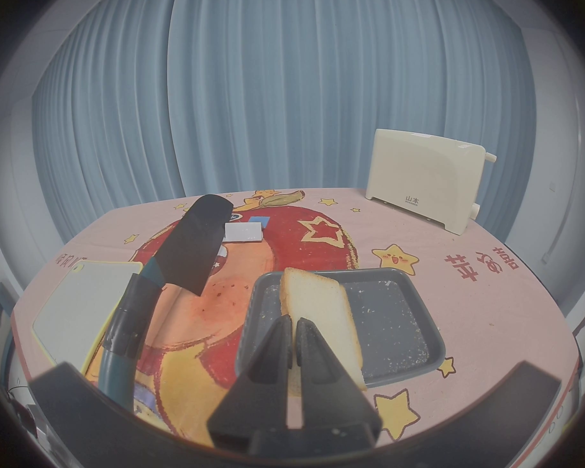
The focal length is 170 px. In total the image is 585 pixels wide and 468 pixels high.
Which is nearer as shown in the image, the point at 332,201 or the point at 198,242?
the point at 198,242

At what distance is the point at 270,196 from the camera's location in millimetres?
406

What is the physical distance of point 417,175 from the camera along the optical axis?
25.1cm

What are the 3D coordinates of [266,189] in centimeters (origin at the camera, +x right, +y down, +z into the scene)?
(-15.3, -25.9, 93.7)

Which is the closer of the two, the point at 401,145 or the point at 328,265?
the point at 328,265

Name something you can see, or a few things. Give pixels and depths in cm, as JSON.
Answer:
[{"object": "dark grey tray", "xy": [398, 327], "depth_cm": 11.4}]

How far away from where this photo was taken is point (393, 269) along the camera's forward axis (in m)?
0.16

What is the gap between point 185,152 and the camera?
0.80 m

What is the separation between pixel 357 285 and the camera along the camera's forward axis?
0.16 meters

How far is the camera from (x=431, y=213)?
0.25 metres

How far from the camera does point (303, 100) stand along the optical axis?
678mm

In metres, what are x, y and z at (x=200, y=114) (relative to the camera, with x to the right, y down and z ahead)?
(-0.494, -0.643, 0.706)

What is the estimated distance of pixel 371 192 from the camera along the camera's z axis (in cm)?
35.0

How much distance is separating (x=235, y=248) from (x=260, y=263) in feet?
0.17

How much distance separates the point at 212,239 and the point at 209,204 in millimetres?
48

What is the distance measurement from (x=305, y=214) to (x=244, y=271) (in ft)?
0.54

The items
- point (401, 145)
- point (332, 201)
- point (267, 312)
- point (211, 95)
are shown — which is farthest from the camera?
point (211, 95)

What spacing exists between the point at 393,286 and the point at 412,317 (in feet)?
0.12
